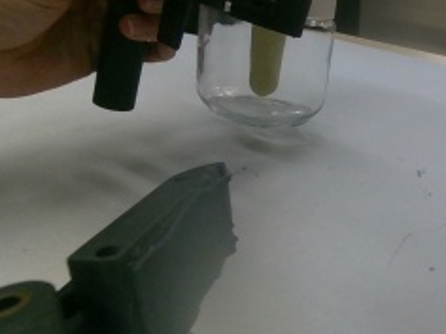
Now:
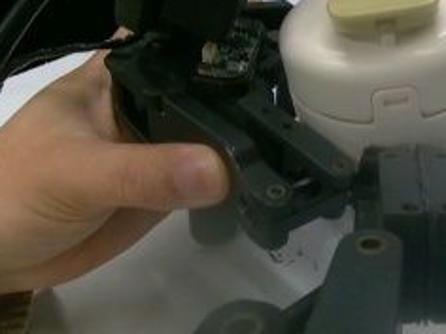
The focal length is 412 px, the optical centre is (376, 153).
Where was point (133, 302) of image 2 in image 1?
[99, 194]
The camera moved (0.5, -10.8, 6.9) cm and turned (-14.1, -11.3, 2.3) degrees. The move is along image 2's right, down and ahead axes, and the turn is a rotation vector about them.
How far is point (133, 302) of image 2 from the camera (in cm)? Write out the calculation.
Match in image 1: (99, 194)
Lens distortion: small
Without the rotation = (99, 194) rotated by (14.1, 11.3, -2.3) degrees = (204, 101)
Parallax in y = 101 - 302 = -201 px
Pixels from centre = 101 - 153 = -52 px
Depth = (focal length · move down - pixels from centre · move ahead) / parallax = (412 · (-10.8) - (-52) · 6.9) / (-201) = (-4449.6 - (-358.8)) / (-201) = -4090.8 / (-201) = 20.4 cm
